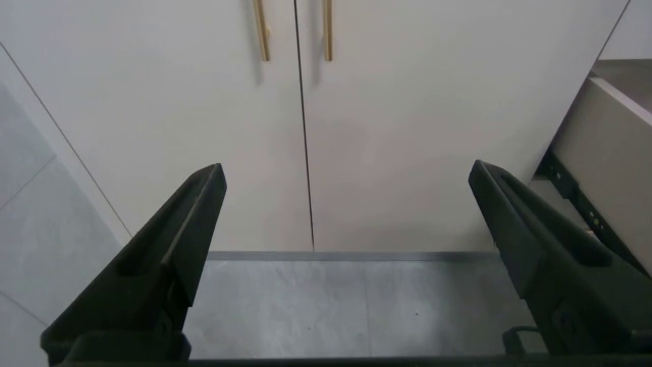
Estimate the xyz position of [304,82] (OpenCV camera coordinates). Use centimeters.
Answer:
(-2.8, -14.8, 46.5)

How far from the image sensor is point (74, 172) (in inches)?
22.54

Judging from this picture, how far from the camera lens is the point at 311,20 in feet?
1.341

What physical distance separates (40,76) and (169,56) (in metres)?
0.192

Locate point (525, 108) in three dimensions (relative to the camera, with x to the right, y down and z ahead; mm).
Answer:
(302, -119, 493)

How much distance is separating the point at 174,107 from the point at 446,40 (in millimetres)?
393

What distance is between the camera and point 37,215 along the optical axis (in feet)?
1.691

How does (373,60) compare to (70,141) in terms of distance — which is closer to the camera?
(373,60)

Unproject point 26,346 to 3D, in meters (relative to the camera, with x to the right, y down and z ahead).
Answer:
(-0.457, 0.243, 0.505)

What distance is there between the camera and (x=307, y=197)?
2.038ft

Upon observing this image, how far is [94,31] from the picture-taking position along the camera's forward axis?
1.363 feet

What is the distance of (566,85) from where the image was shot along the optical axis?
0.468m

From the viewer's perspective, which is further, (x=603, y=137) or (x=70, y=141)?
(x=70, y=141)

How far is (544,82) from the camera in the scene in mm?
464

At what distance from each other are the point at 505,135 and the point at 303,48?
0.345m

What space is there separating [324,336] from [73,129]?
0.600 m

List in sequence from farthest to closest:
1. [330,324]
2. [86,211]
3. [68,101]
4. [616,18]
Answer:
1. [330,324]
2. [86,211]
3. [68,101]
4. [616,18]

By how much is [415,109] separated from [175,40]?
0.343 metres

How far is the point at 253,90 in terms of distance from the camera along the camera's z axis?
473mm

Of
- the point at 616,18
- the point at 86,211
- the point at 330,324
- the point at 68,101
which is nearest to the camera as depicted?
the point at 616,18

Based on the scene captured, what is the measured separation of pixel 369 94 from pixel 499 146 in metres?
0.241

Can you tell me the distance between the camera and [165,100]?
1.581 feet

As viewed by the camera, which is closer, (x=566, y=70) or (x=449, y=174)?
(x=566, y=70)
